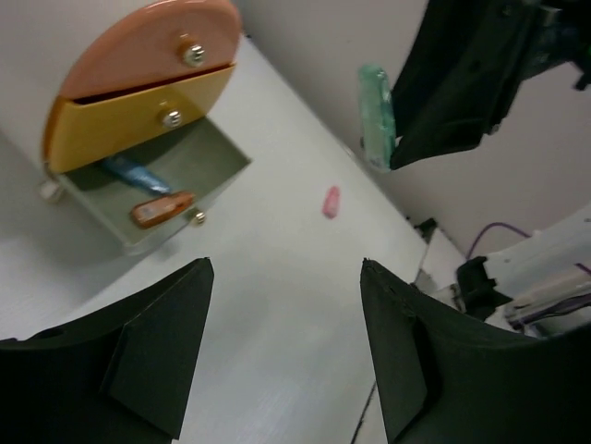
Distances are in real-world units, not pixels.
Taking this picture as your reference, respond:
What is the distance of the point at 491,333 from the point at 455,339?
0.44 inches

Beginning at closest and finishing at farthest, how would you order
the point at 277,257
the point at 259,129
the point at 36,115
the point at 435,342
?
1. the point at 435,342
2. the point at 36,115
3. the point at 277,257
4. the point at 259,129

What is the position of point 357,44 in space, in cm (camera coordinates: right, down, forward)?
(13.7, -41.4, 84.1)

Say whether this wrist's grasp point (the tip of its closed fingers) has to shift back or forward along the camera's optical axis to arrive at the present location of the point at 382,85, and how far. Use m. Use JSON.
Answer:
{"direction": "forward", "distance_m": 0.064}

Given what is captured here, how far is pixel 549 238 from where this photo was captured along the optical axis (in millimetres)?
512

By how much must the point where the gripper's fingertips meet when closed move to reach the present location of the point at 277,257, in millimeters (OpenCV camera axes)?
(-26, 35, 402)

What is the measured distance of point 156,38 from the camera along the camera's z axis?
282 mm

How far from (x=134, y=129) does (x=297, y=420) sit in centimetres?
37.2

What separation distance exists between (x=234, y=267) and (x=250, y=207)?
11.7 centimetres

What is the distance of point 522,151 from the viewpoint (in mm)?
784

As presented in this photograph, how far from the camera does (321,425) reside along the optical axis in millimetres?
447

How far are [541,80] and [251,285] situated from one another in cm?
69.3

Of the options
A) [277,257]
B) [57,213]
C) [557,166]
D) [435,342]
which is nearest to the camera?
[435,342]

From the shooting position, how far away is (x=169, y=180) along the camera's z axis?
467 mm

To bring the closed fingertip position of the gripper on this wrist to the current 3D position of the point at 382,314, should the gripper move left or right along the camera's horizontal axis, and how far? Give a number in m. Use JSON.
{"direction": "right", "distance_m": 0.032}

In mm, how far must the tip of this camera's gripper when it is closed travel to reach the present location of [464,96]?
190

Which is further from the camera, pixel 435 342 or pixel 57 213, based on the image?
pixel 57 213

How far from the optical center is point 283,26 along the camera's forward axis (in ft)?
2.95

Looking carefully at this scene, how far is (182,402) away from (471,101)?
256 millimetres

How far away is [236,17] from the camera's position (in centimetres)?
35.3

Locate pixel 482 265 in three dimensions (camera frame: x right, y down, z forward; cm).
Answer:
(30.1, 7.1, 59.0)

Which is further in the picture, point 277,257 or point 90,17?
point 277,257

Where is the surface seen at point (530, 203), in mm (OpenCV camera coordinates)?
(532, -44, 824)

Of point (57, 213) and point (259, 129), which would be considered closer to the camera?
point (57, 213)

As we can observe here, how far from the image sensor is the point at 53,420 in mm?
59

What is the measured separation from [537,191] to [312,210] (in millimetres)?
534

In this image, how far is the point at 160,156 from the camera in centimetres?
47.2
